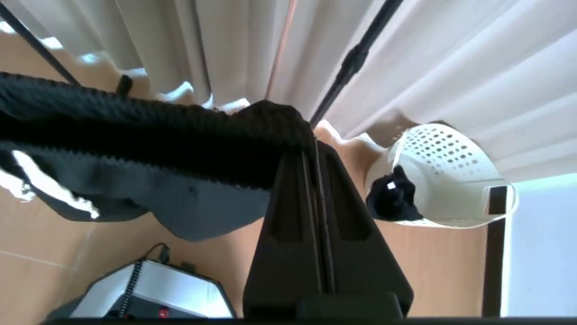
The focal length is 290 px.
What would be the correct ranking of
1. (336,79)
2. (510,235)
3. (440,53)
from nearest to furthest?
(336,79)
(440,53)
(510,235)

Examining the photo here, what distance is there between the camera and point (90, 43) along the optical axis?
1200mm

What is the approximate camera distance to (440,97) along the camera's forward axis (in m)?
0.912

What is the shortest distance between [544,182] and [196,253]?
142.2cm

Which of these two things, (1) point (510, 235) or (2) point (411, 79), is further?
(1) point (510, 235)

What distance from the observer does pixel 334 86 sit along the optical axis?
1.892ft

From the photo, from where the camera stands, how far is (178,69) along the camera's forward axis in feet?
3.840

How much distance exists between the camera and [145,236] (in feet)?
3.726

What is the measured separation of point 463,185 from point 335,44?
2.759 ft

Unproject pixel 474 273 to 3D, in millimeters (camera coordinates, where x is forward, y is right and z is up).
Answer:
(1315, 855, -504)

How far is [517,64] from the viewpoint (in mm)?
674

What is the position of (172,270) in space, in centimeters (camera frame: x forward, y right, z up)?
(89.7, -34.8, -33.3)

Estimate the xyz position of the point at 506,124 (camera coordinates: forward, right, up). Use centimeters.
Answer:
(94.1, 71.4, 12.2)

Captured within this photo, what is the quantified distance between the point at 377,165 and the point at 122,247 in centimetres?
105.2

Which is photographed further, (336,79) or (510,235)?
(510,235)

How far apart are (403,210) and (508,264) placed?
26.00 inches

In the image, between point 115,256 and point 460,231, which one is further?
point 460,231

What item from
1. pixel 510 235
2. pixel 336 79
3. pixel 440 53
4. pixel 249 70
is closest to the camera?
pixel 336 79

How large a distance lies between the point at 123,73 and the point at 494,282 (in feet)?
6.127

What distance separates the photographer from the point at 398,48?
0.776 meters

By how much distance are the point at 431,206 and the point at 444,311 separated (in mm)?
455

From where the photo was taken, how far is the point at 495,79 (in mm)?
742

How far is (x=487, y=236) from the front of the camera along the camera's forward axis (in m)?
1.363
